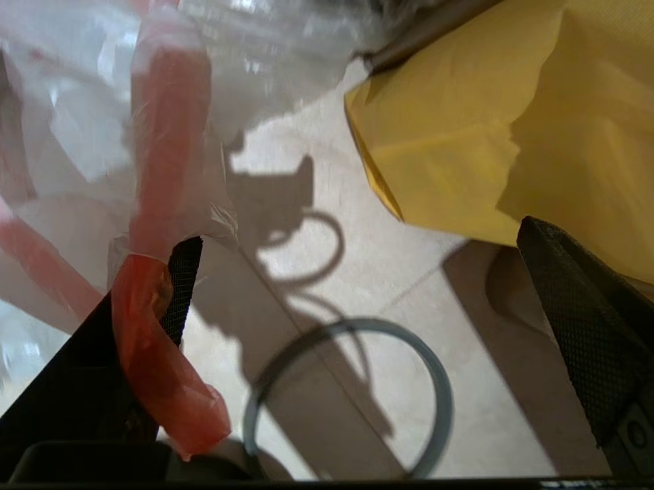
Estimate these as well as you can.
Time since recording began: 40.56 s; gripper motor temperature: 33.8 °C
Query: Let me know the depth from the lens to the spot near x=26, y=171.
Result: 36.9 cm
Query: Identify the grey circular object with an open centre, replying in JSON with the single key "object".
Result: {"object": "ring"}
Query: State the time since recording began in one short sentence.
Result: The time since recording began is 40.56 s.
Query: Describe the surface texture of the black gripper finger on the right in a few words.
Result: fine, grid-like texture
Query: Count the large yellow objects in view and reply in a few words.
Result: one yellow object
